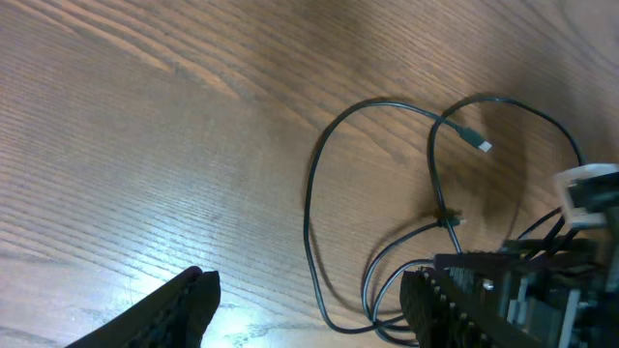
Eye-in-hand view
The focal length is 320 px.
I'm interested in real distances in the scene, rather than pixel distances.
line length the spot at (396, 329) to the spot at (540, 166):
0.251 m.
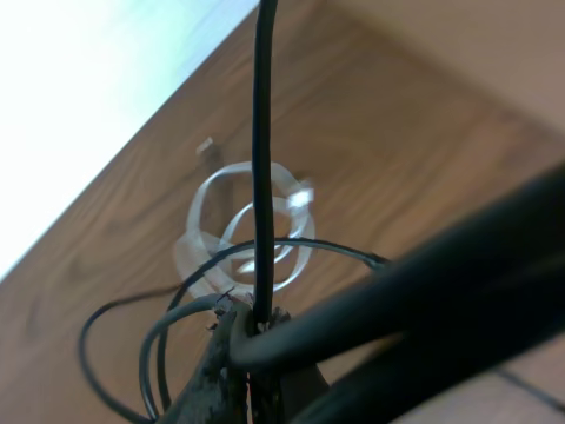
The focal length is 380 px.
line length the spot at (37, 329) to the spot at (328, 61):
0.482 m.
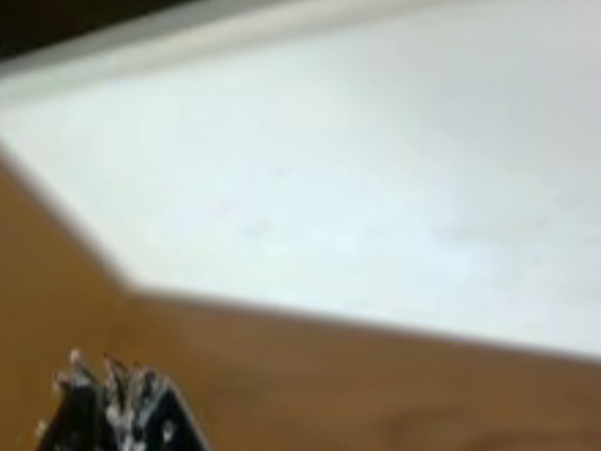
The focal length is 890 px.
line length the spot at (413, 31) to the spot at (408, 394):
0.390 m.
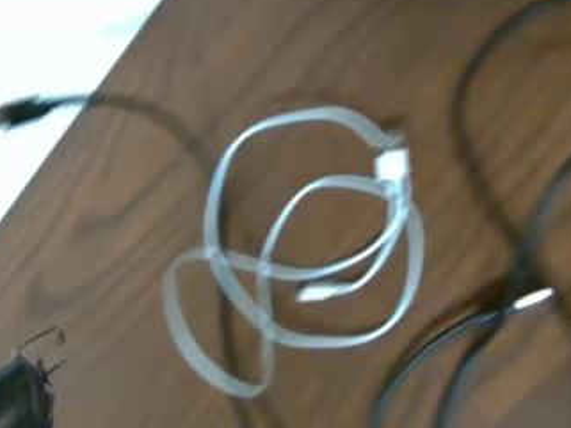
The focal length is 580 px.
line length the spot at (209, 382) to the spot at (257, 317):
0.054 m.
